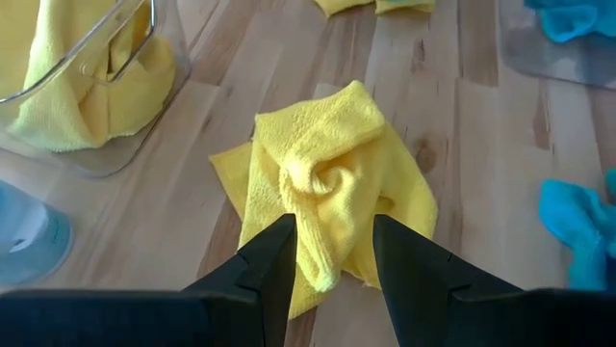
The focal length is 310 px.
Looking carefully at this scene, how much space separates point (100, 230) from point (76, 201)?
33mm

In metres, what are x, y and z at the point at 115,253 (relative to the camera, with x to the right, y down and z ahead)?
(-0.140, 0.055, 0.223)

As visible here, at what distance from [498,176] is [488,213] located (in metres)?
0.037

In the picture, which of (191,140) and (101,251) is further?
(191,140)

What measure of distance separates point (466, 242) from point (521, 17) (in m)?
0.292

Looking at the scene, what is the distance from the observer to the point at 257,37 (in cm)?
32.5

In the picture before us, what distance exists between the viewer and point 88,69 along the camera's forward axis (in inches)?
8.37

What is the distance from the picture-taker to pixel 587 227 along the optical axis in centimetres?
21.9

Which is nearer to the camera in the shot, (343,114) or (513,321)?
(513,321)

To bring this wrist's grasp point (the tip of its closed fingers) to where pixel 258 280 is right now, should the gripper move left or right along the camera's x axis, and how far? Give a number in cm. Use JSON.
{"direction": "left", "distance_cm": 2.0}

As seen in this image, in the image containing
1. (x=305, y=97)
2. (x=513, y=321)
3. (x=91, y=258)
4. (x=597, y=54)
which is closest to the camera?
(x=513, y=321)

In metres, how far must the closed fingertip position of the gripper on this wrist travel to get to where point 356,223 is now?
0.082

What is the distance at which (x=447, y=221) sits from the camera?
0.809 feet

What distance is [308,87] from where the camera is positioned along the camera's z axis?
299 mm

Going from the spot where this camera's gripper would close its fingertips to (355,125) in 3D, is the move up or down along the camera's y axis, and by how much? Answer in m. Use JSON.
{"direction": "up", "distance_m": 0.054}

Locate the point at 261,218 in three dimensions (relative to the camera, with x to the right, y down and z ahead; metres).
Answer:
(-0.033, 0.028, 0.211)

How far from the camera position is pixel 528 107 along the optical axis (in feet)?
0.989

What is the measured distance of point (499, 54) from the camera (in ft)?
1.085

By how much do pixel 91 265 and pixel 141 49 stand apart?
0.170 metres

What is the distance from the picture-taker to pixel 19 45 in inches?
7.90

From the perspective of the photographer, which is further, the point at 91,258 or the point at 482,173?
the point at 482,173

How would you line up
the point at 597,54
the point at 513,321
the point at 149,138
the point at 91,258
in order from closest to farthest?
the point at 513,321 → the point at 91,258 → the point at 149,138 → the point at 597,54

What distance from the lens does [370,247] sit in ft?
0.679

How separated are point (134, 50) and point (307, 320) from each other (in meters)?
0.243

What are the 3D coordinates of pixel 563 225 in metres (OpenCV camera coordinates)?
(0.192, 0.037, 0.233)

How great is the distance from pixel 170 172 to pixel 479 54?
0.329m

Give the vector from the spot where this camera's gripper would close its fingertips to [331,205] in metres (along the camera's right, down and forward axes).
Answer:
(0.003, -0.001, 0.081)
